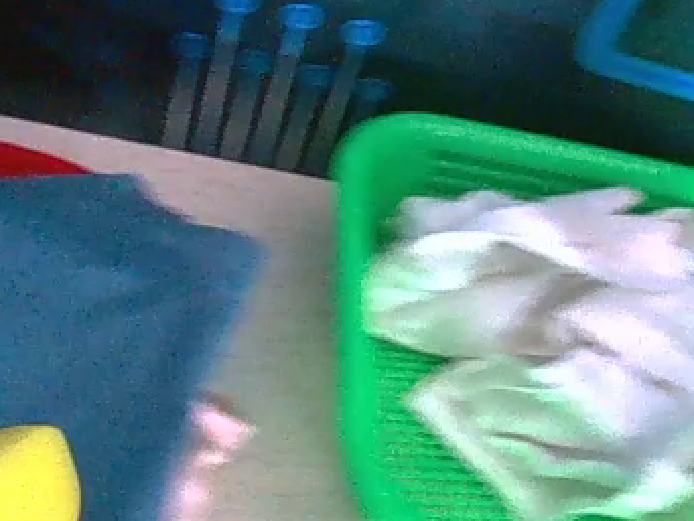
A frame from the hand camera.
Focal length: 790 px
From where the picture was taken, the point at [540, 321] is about 457 mm away.
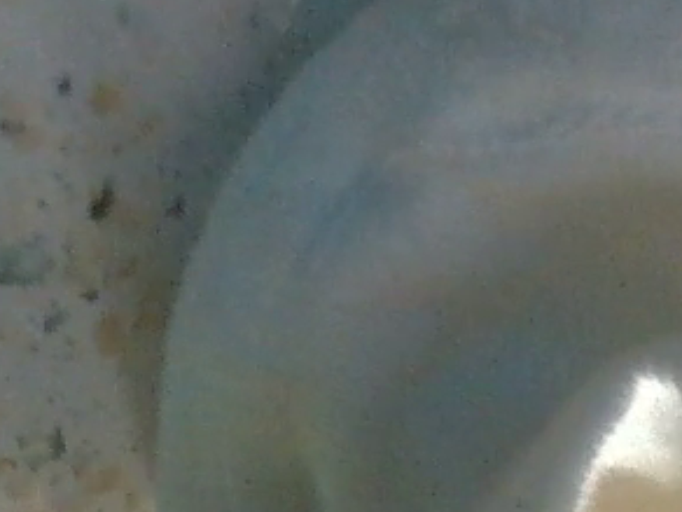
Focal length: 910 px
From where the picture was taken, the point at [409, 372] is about 72 mm away.
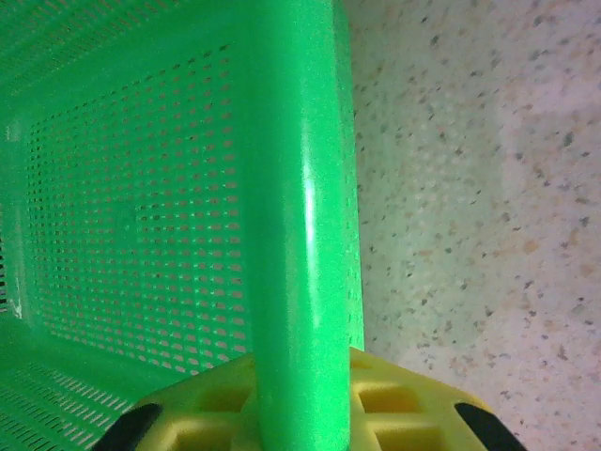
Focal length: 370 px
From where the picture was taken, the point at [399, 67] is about 138 mm away.
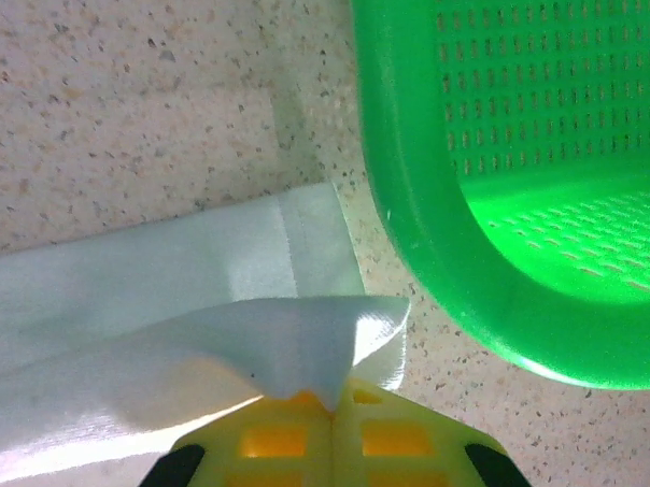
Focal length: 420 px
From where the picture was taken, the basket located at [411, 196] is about 82 mm away.
